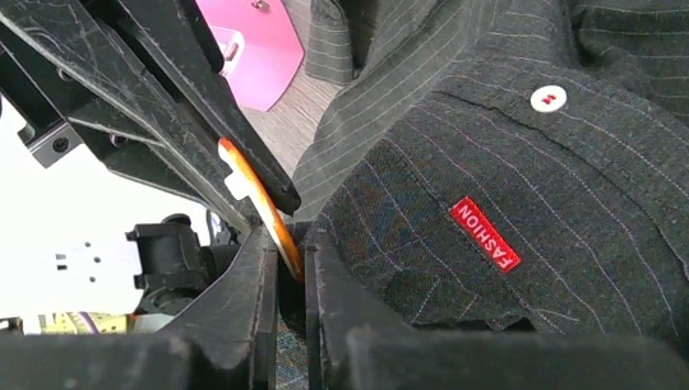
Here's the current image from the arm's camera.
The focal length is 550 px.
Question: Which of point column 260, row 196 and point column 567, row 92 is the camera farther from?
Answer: point column 567, row 92

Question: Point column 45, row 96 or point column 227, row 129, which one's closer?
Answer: point column 227, row 129

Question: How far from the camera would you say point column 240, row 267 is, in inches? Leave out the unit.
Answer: 4.3

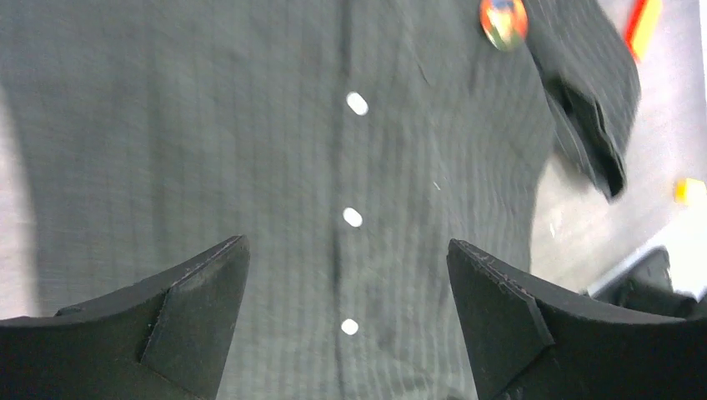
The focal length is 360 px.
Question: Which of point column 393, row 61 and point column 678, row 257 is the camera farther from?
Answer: point column 678, row 257

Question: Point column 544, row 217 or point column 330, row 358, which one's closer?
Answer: point column 330, row 358

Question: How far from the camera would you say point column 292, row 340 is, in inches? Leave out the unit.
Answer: 11.0

